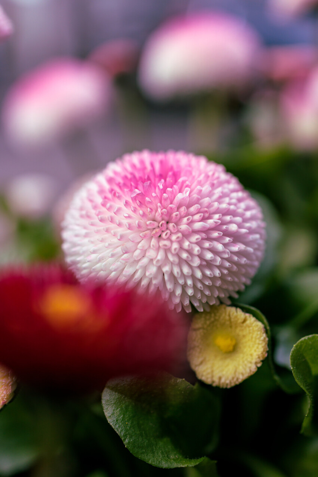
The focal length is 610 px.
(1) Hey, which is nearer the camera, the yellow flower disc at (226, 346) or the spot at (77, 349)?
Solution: the spot at (77, 349)
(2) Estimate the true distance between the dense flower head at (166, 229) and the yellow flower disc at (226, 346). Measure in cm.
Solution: 2.7 centimetres
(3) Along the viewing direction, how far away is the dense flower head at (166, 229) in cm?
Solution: 11.8 centimetres
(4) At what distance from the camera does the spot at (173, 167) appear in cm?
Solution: 12.5 centimetres
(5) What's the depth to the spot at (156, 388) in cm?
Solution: 12.5 centimetres
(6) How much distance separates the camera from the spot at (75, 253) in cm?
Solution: 12.3 centimetres
